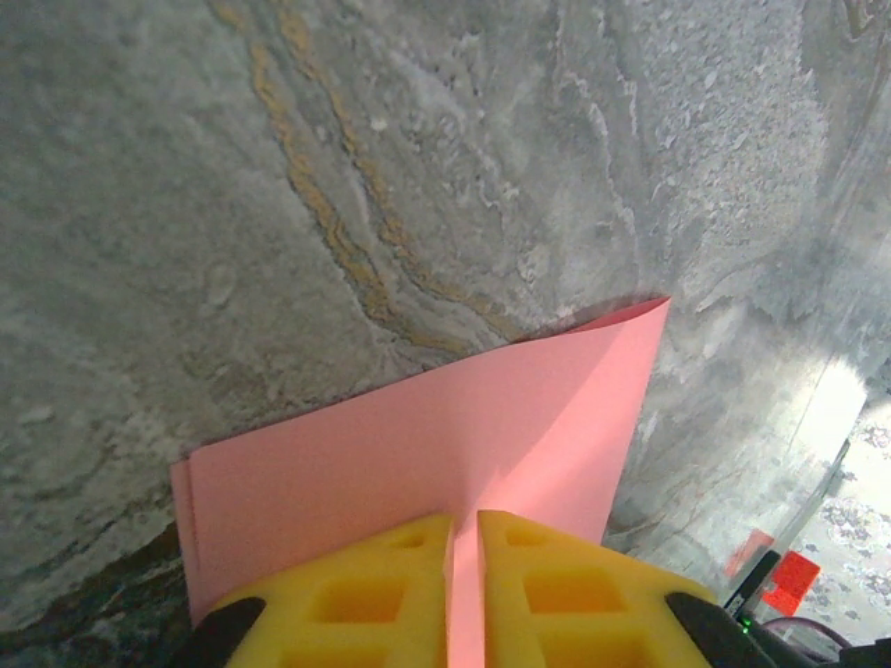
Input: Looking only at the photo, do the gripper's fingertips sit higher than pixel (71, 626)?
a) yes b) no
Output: a
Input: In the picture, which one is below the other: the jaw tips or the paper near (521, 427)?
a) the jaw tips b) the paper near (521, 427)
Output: a
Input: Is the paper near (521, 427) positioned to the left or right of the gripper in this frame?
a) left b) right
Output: b
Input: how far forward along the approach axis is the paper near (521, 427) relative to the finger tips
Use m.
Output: 0.011 meters
